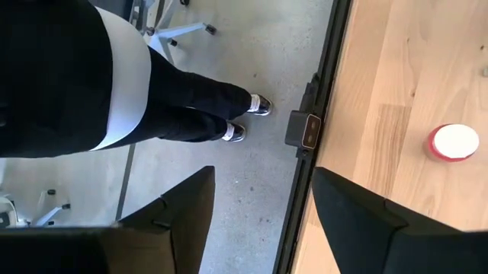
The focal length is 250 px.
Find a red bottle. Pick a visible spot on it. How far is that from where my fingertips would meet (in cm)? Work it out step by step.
Where the fingertips would meet: pixel (266, 177), depth ≈ 10.9 cm
Red bottle: pixel (455, 142), depth ≈ 19.5 cm
Forward = object depth − fingertip depth = 19.5 − 10.9 = 8.6 cm
Right of the fingertips ≈ 15.8 cm
Down from the fingertips ≈ -1.2 cm
Total distance = √(forward² + right² + down²) = √(8.6² + 15.8² + (-1.2)²) = 18.0 cm
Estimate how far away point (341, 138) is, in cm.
33.8
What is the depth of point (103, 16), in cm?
57.7
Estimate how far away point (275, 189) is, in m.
1.277
